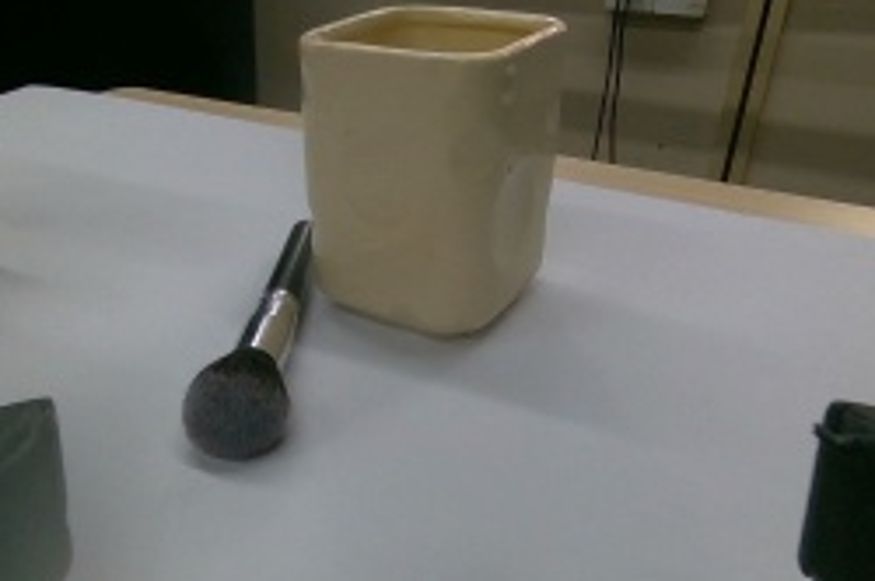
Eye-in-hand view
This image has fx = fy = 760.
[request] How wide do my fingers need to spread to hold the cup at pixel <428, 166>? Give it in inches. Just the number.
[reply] 3.8
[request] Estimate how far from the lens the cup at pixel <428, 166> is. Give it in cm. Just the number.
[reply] 26.0
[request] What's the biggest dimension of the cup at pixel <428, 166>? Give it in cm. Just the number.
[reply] 13.4
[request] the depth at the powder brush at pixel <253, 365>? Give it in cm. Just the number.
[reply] 24.8
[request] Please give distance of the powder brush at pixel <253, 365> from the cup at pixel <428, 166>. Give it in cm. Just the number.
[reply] 9.1
